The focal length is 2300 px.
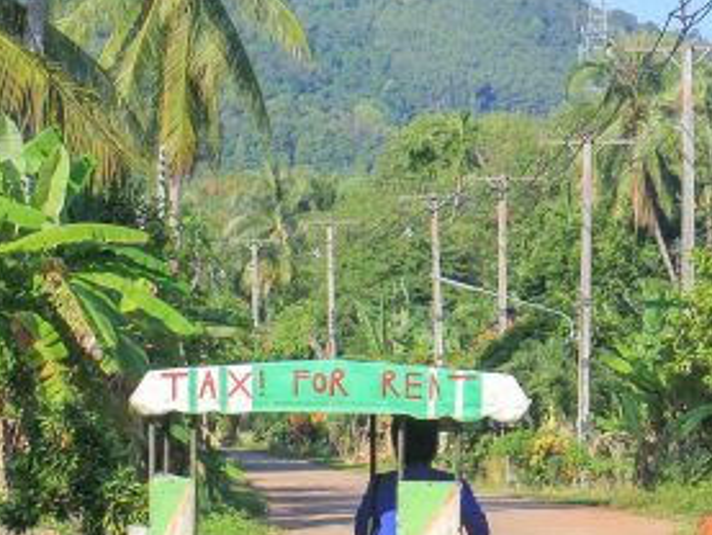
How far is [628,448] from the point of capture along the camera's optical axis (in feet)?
188

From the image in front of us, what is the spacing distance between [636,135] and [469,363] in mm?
9391

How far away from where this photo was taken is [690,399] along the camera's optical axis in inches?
1737

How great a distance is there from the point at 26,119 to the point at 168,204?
1288 centimetres

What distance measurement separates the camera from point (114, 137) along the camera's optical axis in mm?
28924

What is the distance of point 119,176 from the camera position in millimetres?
30619

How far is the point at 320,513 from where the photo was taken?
46413mm

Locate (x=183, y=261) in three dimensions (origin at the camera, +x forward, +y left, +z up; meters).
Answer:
(45.11, 3.36, 0.12)

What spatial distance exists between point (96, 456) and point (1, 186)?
3.46 meters

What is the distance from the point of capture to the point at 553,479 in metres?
60.8

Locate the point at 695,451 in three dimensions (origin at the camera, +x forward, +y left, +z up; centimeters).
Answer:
(4803, -714, -386)

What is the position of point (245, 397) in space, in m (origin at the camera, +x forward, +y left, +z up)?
(12.78, 0.61, -0.72)

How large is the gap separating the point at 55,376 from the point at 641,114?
48.6m

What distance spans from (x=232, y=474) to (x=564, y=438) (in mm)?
19493

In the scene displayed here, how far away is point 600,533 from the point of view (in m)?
37.9

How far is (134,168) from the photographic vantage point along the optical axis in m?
30.3

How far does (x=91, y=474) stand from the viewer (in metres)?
23.5
